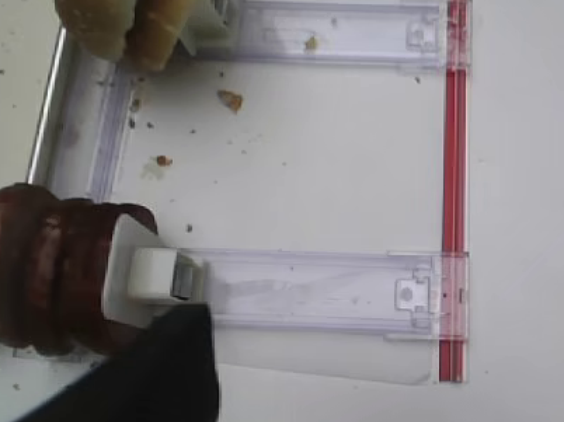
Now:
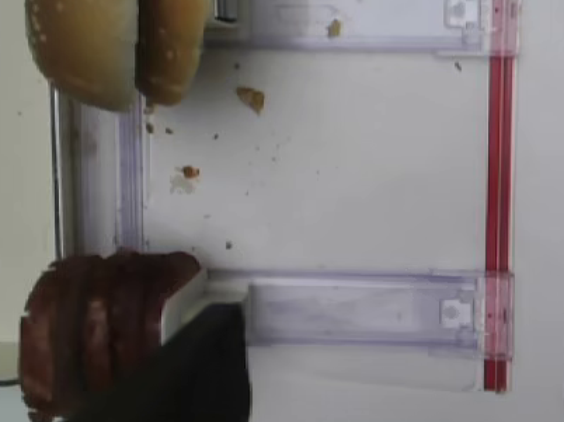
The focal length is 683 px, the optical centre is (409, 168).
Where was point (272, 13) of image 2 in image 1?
[258, 33]
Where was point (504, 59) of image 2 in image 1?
[458, 73]
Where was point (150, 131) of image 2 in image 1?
[132, 126]
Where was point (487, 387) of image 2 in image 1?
[442, 378]
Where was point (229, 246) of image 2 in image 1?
[189, 228]
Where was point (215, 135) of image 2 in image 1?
[192, 130]
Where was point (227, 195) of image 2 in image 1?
[196, 183]
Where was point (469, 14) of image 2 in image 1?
[427, 36]
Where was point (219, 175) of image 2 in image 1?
[191, 165]
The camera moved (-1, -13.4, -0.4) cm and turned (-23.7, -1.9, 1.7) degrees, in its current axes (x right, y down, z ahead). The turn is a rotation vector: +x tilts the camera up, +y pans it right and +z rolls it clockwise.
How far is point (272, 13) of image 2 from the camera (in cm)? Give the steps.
Same point in image 1: (258, 33)
Lens distortion: small
Without the rotation = (258, 33) rotated by (23.7, 1.9, -1.7) degrees = (246, -300)
Shift in y = -300 - 13 = -313 px
Pixels from centre = -300 - 168 = -468 px
Depth = (focal length * move down - pixels from centre * move ahead) / shift = (683 * (-13.4) - (-468) * (-0.4)) / (-313) = (-9152.2 - 187.2) / (-313) = -9339.4 / (-313) = 29.8 cm
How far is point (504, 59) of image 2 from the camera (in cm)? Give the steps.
Same point in image 1: (458, 73)
Lens distortion: small
Without the rotation = (458, 73) rotated by (23.7, 1.9, -1.7) degrees = (483, -256)
Shift in y = -256 - 59 = -315 px
Pixels from centre = -256 - 168 = -424 px
Depth = (focal length * move down - pixels from centre * move ahead) / shift = (683 * (-13.4) - (-424) * (-0.4)) / (-315) = (-9152.2 - 169.6) / (-315) = -9321.8 / (-315) = 29.6 cm
